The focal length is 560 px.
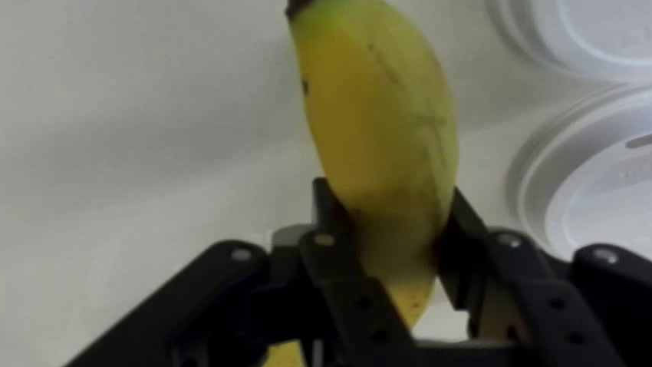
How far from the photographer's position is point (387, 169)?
0.135m

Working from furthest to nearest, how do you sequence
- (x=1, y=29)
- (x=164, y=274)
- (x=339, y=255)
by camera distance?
(x=164, y=274) → (x=1, y=29) → (x=339, y=255)

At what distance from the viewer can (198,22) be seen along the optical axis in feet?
0.577

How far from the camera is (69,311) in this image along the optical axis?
11.00 inches

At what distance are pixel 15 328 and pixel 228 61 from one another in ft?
0.674

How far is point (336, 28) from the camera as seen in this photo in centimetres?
12.4

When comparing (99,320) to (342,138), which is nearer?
(342,138)

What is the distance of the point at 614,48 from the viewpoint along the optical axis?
172mm

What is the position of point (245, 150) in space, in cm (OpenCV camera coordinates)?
(-3.1, -1.2, 21.2)

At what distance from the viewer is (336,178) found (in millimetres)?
143

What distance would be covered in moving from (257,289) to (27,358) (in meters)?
0.260

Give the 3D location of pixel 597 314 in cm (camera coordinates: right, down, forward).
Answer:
(5.5, 2.7, 12.1)

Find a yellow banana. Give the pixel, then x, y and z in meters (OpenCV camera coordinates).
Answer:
(374, 104), at (0.011, -0.018, 0.127)

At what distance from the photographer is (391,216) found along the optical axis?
14.2 centimetres

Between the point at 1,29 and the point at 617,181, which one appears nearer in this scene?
the point at 1,29

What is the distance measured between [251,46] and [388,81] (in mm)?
73

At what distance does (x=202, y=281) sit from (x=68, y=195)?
14.4 centimetres

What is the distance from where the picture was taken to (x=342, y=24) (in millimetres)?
124
